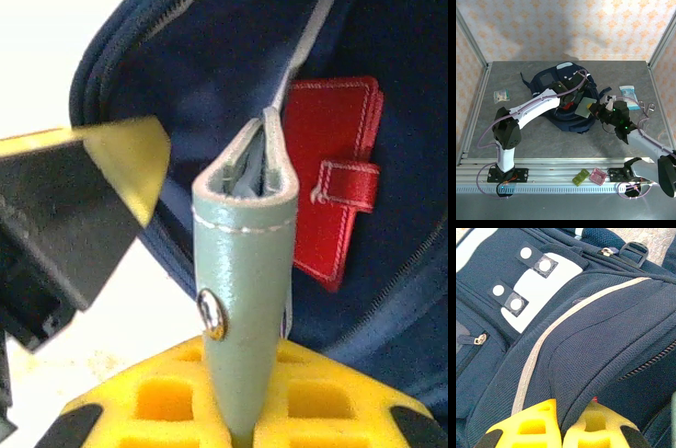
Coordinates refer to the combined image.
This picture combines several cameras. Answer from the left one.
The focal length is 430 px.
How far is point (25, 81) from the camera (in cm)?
77.3
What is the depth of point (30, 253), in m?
0.130
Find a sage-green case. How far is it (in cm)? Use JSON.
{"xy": [243, 288], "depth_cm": 5.5}
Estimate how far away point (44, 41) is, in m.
0.778
